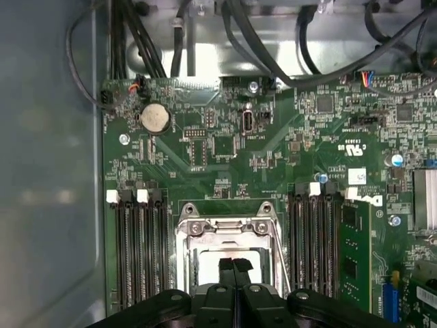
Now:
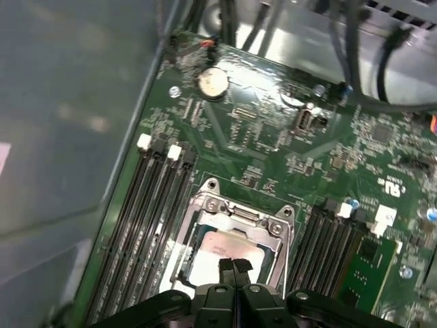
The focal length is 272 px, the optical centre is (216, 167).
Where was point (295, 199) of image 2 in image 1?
[270, 194]
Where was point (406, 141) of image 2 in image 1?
[350, 102]
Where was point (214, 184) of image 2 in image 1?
[191, 208]
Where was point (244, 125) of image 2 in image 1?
[198, 144]
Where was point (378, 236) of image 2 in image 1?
[352, 200]
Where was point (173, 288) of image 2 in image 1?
hidden
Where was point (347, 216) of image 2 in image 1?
[319, 193]
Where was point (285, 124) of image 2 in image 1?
[234, 130]
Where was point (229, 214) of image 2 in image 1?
[214, 230]
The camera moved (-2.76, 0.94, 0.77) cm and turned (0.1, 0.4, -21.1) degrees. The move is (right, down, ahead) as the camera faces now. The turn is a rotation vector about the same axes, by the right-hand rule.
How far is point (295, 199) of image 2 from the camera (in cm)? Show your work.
Match in image 1: (270, 194)
Lens distortion: small
Without the rotation = (270, 194) rotated by (-0.1, -0.4, 21.1) degrees = (255, 212)
Shift in x = 255 − 295 = -40 px
Pixels from centre = 255 − 216 = 39 px
Depth = (focal length × move right − pixels from centre × move ahead) ÷ shift = (272 × (-2.76) − 39 × 0.77) ÷ (-40) = (-750.72 − 30.03) ÷ (-40) = -780.75 ÷ (-40) = 19.5 cm
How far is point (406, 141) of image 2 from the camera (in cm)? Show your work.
Match in image 1: (350, 102)
Lens distortion: small
Without the rotation = (350, 102) rotated by (-0.1, -0.4, 21.1) degrees = (362, 155)
Shift in x = 362 − 406 = -44 px
Pixels from centre = 362 − 216 = 146 px
Depth = (focal length × move right − pixels from centre × move ahead) ÷ shift = (272 × (-2.76) − 146 × 0.77) ÷ (-44) = (-750.72 − 112.42) ÷ (-44) = -863.14 ÷ (-44) = 19.6 cm
